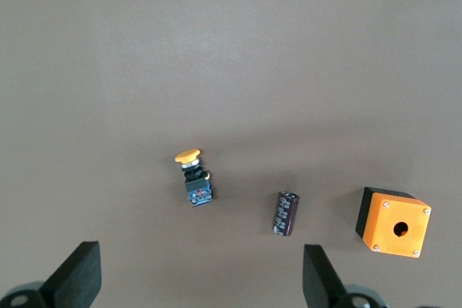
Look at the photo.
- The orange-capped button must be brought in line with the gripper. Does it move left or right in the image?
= right
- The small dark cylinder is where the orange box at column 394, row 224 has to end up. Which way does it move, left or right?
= left
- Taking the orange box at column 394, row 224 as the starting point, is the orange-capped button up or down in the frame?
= up
